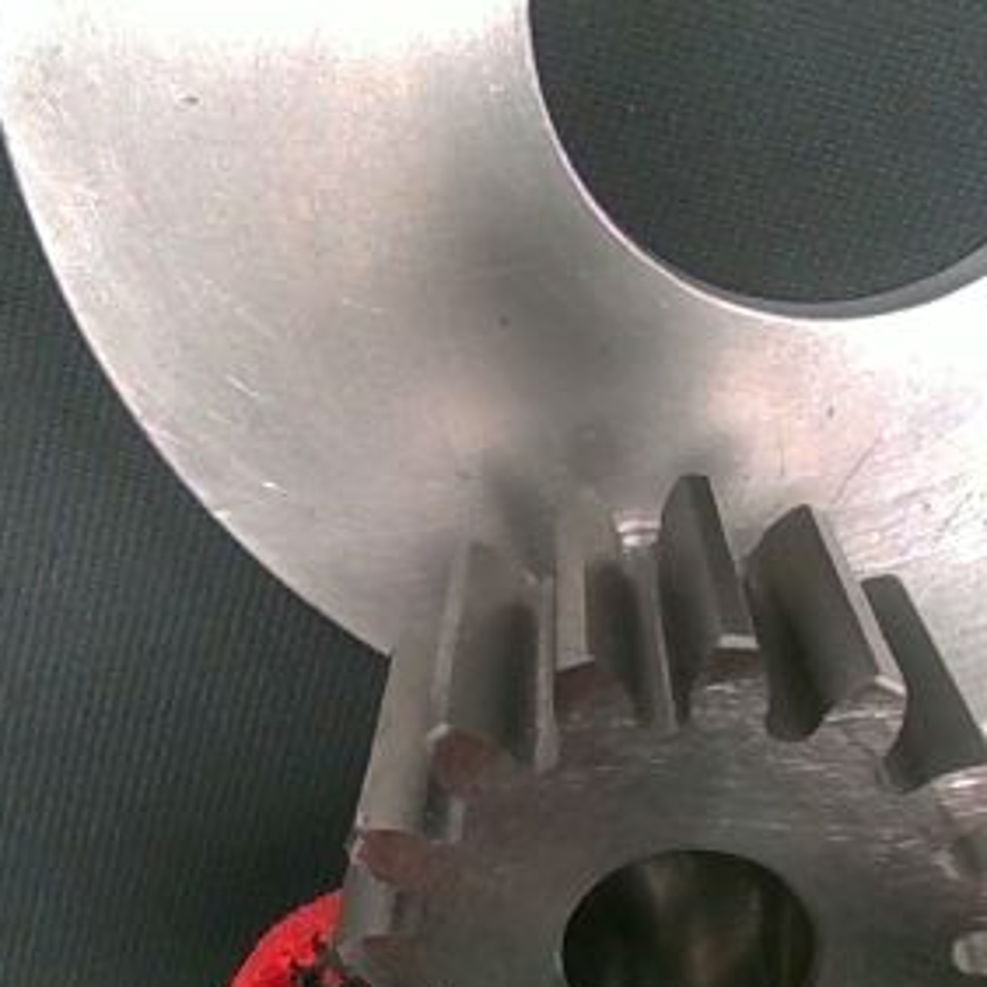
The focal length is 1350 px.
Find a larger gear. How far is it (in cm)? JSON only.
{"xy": [645, 824], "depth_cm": 7.5}
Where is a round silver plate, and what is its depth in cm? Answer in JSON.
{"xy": [341, 264], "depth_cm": 11.0}
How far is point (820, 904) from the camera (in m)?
0.077
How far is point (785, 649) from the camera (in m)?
0.082
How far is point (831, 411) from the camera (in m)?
0.116
